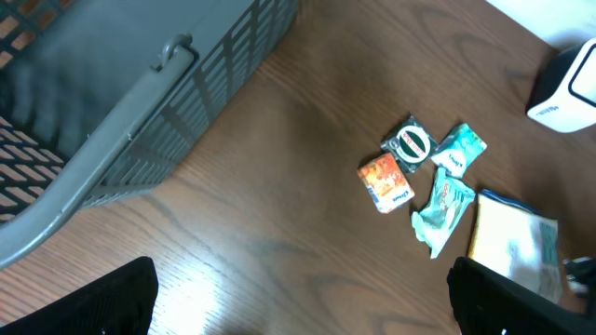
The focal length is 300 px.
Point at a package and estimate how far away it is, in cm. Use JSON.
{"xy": [382, 176], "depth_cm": 43.1}
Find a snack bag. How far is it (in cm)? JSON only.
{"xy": [462, 147], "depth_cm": 45.2}
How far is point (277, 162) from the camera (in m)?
0.441
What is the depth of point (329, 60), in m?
0.473
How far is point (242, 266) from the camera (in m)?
0.417
